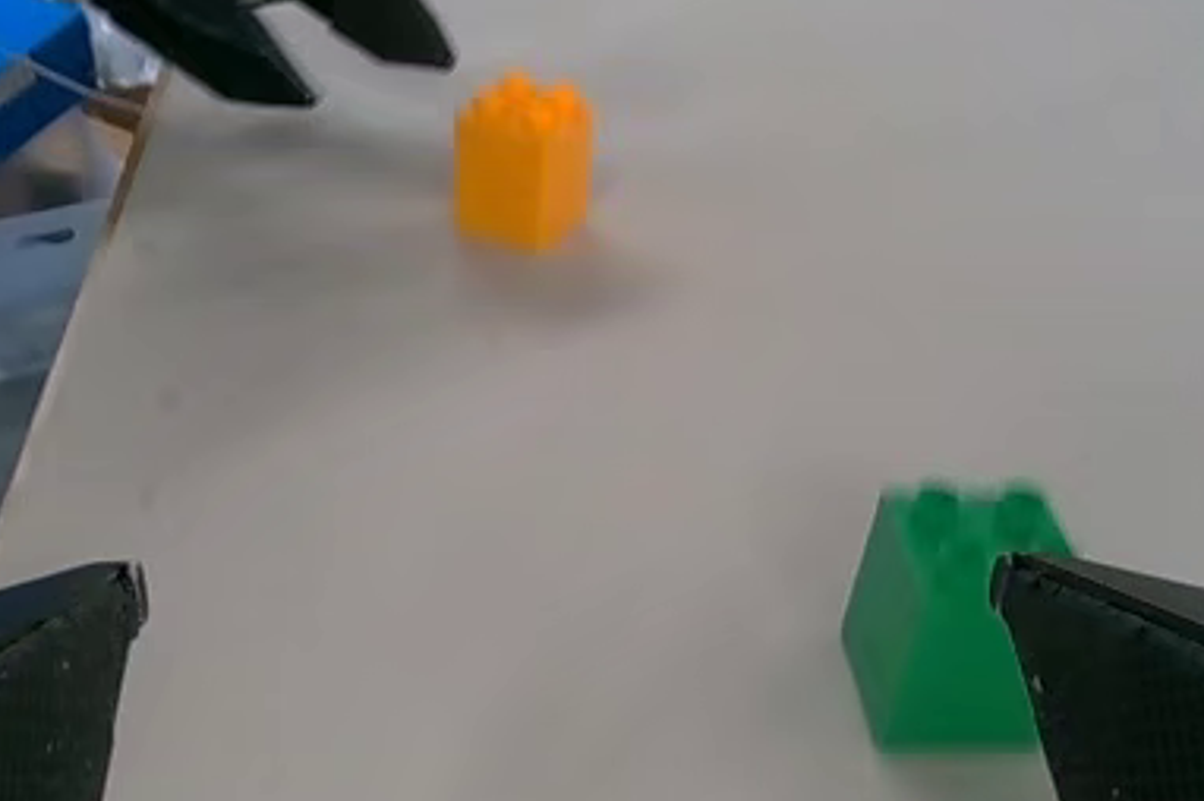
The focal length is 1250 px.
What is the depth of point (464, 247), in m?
0.36
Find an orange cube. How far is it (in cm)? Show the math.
Location: (524, 162)
Edges: (523, 74), (523, 253)
Size in the image = 253 − 74 = 179 px
Real size ≈ 5.0 cm
Distance = focal length × real size ÷ size in the image = 1250 × 5.0 ÷ 179 = 34.9 cm
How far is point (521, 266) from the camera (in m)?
0.36
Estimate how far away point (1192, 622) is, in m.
0.08
